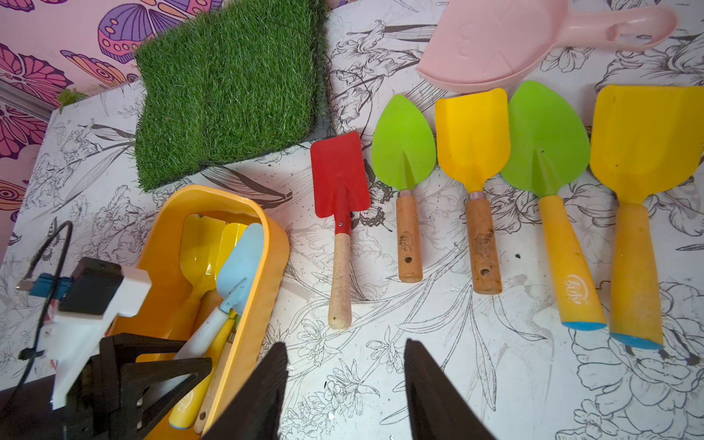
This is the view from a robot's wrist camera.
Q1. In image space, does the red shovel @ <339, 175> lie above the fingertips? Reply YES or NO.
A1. YES.

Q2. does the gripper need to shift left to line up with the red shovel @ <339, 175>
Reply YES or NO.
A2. YES

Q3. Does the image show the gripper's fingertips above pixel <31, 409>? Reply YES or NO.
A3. YES.

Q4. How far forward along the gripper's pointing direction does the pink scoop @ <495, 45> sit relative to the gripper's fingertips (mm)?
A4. 271 mm ahead.

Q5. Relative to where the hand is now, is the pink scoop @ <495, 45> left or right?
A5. I'm going with right.

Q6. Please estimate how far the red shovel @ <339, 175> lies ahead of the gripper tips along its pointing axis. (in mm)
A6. 221 mm along the approach axis.

